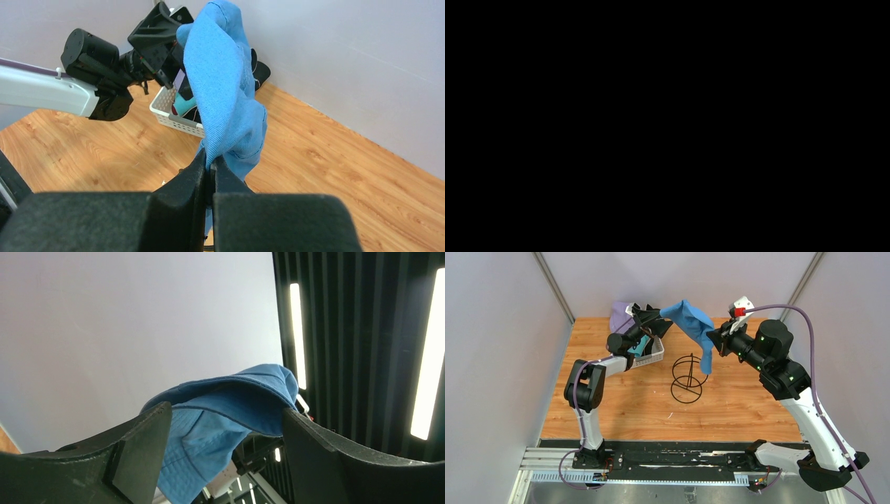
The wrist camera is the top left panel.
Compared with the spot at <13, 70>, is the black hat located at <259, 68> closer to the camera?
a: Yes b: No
b
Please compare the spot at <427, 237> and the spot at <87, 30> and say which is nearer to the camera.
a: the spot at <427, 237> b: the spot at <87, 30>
a
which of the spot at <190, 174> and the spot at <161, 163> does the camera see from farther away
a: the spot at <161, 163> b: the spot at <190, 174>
a
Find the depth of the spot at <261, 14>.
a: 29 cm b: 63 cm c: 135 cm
b
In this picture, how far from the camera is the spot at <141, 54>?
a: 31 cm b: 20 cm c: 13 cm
a
